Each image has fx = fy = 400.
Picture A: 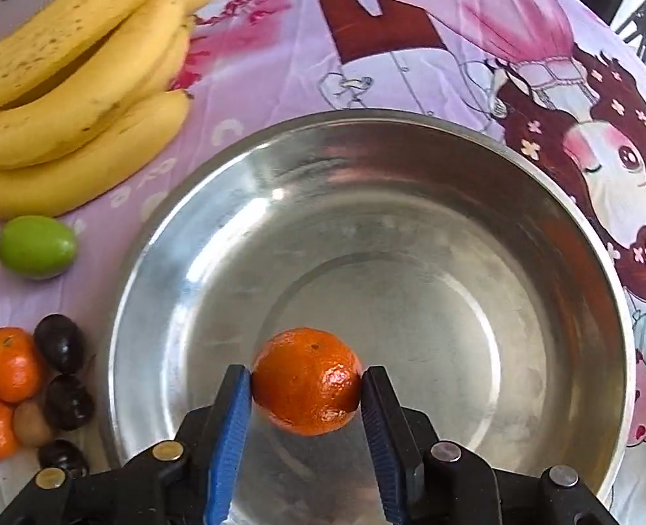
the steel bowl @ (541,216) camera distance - 175 mm.
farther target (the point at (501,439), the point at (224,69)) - The point at (224,69).
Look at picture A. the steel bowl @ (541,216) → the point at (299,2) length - 245 mm.
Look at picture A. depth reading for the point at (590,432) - 143 mm.
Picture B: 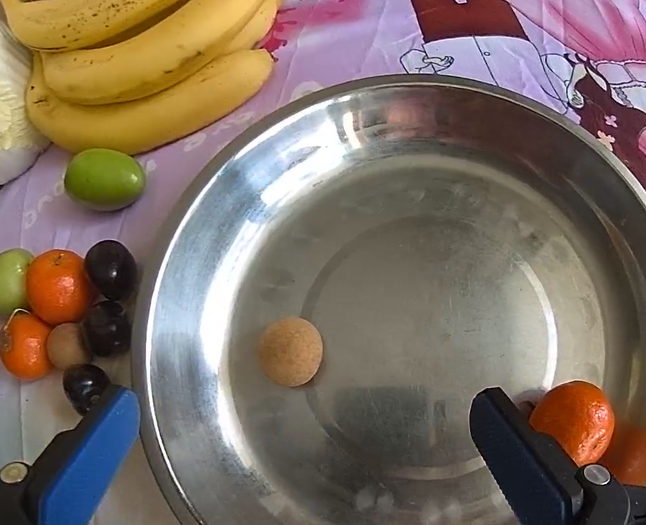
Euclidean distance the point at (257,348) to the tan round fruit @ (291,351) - 30 mm.
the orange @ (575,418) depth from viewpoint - 114 mm.
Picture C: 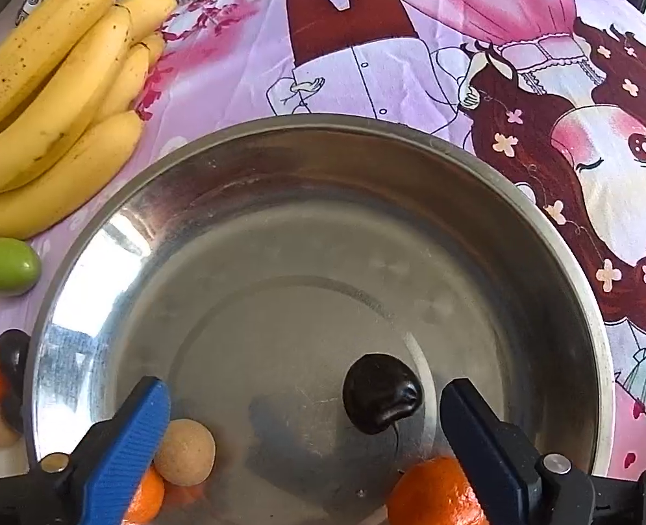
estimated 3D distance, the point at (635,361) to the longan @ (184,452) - 188 mm.
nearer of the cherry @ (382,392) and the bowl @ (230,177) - The cherry.
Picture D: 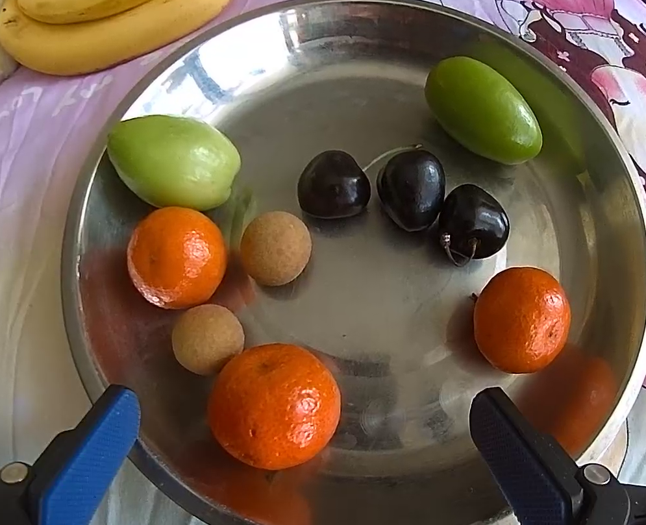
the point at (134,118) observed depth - 140 mm.
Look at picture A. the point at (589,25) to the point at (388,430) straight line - 394 mm.
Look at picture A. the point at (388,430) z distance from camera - 90 mm.
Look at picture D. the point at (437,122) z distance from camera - 180 mm.
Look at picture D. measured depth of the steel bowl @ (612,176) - 139 mm.
